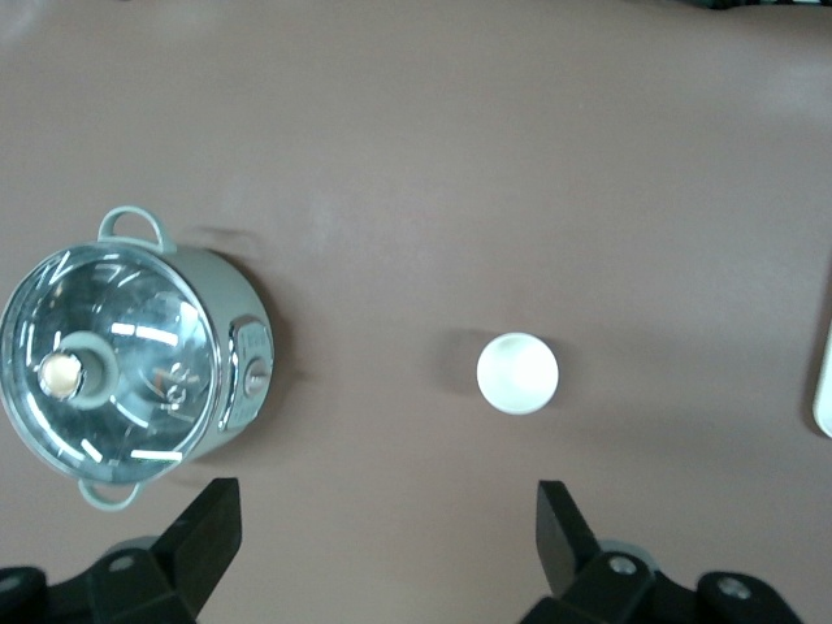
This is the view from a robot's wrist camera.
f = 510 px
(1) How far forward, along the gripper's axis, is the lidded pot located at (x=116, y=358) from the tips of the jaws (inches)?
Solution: ~11.6 in
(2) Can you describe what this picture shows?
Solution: Two black gripper jaws reach over a plain greyish-brown surface with a pale green pot with a clear lid on the left, a round white object near the middle, and part of another white object at the right edge.
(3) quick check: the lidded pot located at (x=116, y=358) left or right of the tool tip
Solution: left
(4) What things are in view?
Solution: A lidded pot, a round white object, a partly visible white object, a dark object at the top edge, and black gripper jaws.
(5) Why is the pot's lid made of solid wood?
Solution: It isn't; the lid is see-through.
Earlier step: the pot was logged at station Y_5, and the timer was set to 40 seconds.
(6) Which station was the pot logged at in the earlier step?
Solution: The pot was logged at station Y_5.
